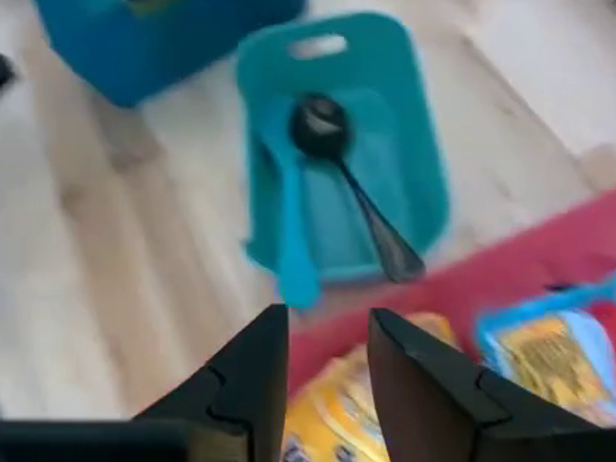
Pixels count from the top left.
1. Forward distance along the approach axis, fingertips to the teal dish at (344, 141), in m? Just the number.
0.205
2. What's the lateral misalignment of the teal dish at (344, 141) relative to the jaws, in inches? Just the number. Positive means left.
-1.0
